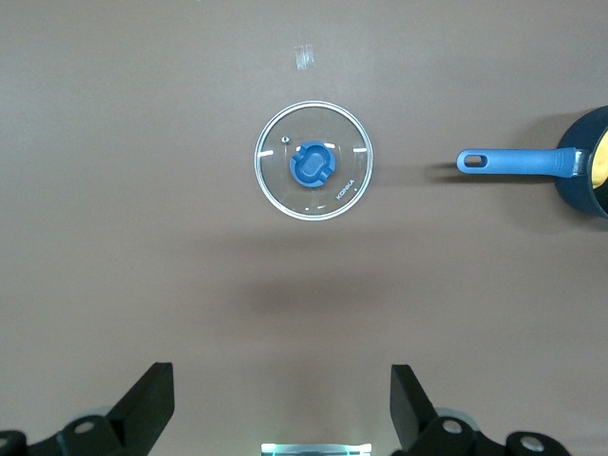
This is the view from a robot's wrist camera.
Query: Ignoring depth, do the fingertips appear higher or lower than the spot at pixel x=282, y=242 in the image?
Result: Lower.
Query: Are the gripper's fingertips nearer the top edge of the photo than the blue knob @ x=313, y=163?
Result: No.
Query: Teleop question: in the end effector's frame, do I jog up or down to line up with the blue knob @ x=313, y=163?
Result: Up.
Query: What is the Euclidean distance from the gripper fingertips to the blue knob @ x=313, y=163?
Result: 14.4 in.
